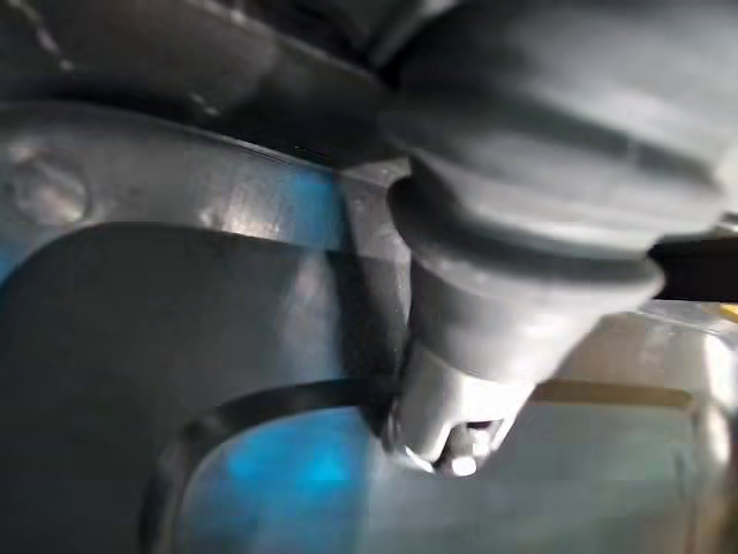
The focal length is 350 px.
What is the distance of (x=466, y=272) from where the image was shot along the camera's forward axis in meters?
0.063

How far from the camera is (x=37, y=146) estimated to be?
3.44 inches

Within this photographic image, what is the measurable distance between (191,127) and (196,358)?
0.225 feet

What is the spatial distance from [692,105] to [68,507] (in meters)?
0.192

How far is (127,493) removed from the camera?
4.03 inches

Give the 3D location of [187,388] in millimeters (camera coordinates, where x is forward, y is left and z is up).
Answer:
(109, 61, -31)

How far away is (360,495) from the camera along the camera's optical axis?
126mm

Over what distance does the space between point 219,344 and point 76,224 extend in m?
0.051

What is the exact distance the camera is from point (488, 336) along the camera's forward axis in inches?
2.95

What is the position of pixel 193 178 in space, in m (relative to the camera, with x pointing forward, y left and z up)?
(0.103, 0.055, 0.033)

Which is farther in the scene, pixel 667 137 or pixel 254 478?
pixel 254 478

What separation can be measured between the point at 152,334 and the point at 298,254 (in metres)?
0.050

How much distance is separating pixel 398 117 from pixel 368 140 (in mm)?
37

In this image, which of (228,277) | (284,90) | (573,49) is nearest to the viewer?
(573,49)

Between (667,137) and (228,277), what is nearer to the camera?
(667,137)

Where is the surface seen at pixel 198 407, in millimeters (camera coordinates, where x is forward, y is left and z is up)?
(110, 58, -38)

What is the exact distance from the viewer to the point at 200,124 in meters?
0.096

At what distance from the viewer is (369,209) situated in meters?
0.121

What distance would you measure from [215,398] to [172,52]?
9.4cm

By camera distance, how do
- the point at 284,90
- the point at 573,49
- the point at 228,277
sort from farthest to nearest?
the point at 228,277, the point at 284,90, the point at 573,49

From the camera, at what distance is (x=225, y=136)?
4.02 inches

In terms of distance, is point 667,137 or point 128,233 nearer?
point 667,137

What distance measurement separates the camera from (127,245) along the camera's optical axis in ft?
0.335
